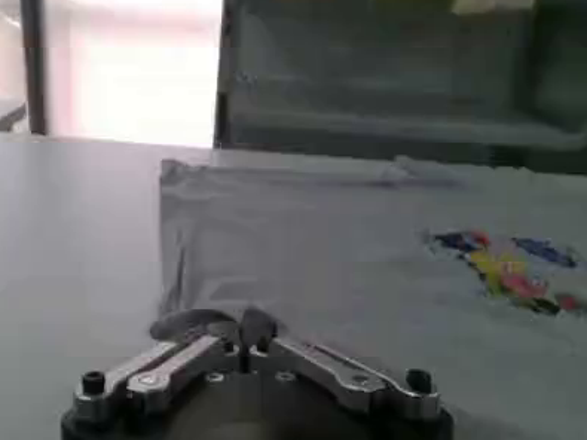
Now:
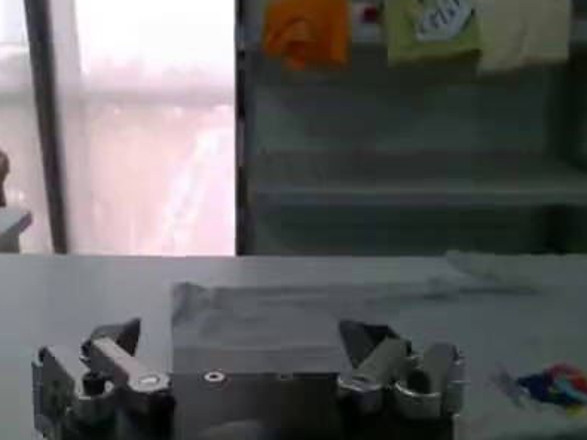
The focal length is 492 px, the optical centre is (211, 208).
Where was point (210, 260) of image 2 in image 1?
[191, 148]
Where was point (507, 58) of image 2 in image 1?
[479, 2]
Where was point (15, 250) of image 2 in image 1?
[13, 133]
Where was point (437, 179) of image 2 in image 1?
[404, 114]
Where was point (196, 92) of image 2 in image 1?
[184, 16]
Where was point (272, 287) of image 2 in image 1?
[247, 169]
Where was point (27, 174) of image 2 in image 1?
[10, 87]
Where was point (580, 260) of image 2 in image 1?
[508, 171]
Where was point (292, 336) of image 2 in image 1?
[261, 200]
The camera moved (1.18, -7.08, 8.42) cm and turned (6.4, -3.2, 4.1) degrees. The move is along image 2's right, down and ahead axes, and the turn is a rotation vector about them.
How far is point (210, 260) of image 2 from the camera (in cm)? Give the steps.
Same point in image 1: (191, 148)
Lens distortion: small
Corrected for the turn = (191, 148) rotated by (-6.4, 3.2, -4.1) degrees = (216, 204)
Shift in y = 204 - 260 = -56 px
Pixels from centre = 204 - 208 = -4 px
Depth = (focal length * move down - pixels from centre * move ahead) / shift = (492 * (-7.08) - (-4) * 8.42) / (-56) = (-3483.36 - (-33.68)) / (-56) = -3449.68 / (-56) = 61.6 cm
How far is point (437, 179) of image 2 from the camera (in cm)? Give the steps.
Same point in image 1: (404, 114)
Lens distortion: small
Corrected for the turn = (404, 114) rotated by (-6.4, 3.2, -4.1) degrees = (428, 154)
Shift in y = 154 - 179 = -25 px
Pixels from centre = 154 - 208 = -54 px
Depth = (focal length * move down - pixels from centre * move ahead) / shift = (492 * (-7.08) - (-54) * 8.42) / (-25) = (-3483.36 - (-454.68)) / (-25) = -3028.68 / (-25) = 121.1 cm
